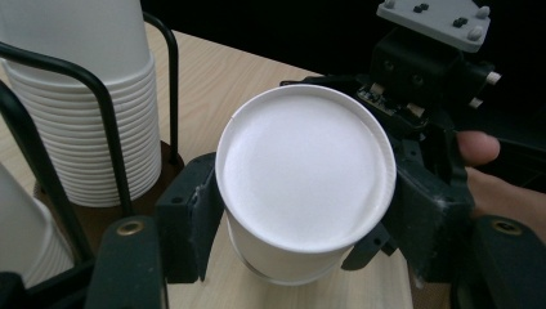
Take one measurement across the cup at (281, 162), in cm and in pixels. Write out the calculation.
Physical size ≈ 5.1 cm
Edges: (234, 115), (359, 239)
Apparent size = sqrt((359 - 234)^2 + (239 - 115)^2) = 176 px
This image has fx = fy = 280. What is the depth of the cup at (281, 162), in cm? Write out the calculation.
Distance from the camera = focal length * physical size / apparent size = 280 * 5.1 / 176 = 8.1 cm
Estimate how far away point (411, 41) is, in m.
0.156
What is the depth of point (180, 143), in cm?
28.6
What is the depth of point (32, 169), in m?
0.115
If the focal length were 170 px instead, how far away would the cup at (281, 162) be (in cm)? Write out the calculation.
Distance from the camera = focal length * physical size / apparent size = 170 * 5.1 / 176 = 4.9 cm
